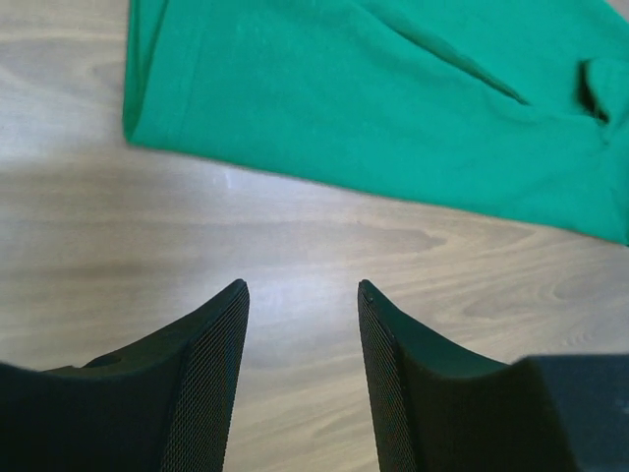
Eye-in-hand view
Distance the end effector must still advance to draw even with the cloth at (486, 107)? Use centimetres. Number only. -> 19.7
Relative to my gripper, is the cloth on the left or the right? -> right
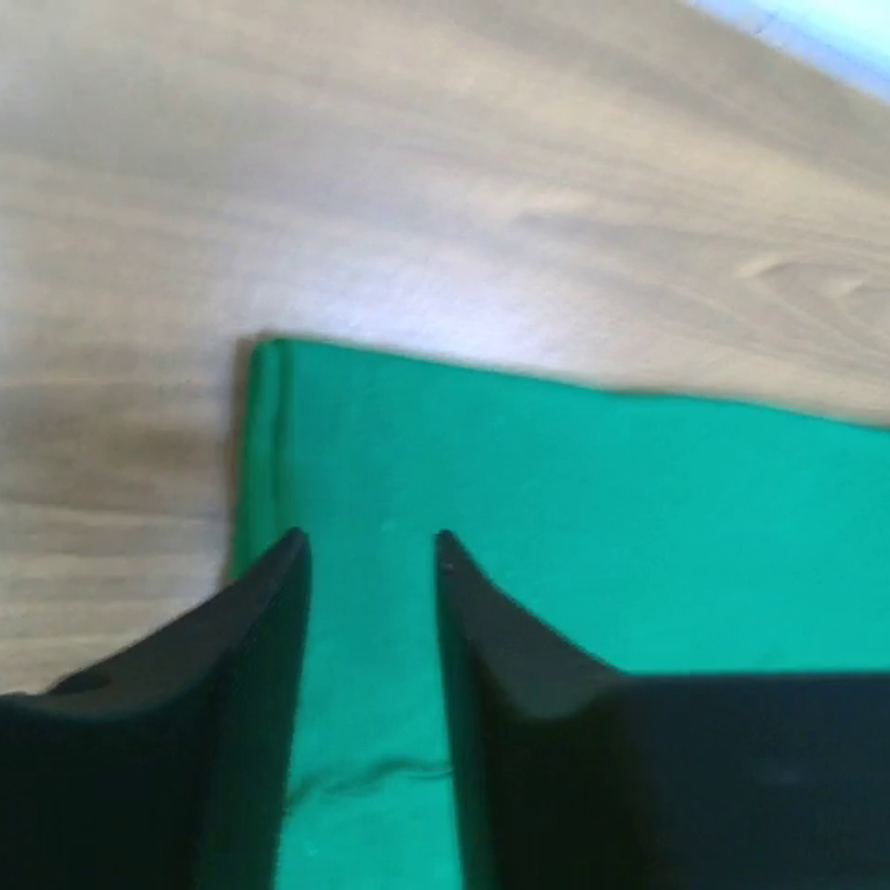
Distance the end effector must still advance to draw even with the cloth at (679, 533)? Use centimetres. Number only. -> 5.7
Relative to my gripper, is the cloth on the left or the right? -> right
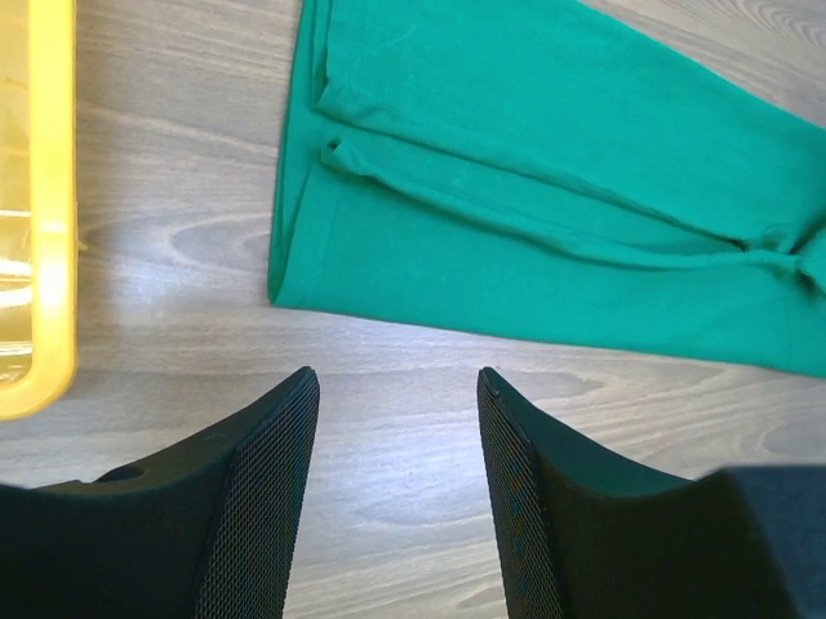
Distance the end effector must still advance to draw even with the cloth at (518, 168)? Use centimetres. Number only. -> 19.7
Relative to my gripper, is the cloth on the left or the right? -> right
